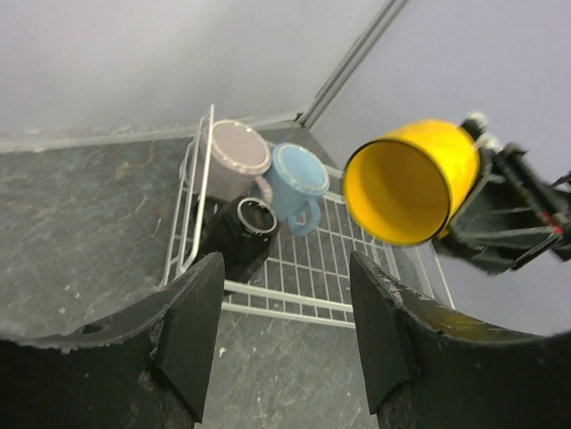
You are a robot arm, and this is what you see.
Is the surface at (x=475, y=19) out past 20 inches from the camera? Yes.
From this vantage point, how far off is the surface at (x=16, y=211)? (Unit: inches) ~15.7 inches.
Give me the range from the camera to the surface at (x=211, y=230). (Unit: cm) ~38.1 centimeters.
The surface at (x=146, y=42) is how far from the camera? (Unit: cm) ~44.3 centimeters.
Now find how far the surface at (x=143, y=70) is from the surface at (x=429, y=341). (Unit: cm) ~51.7 centimeters.
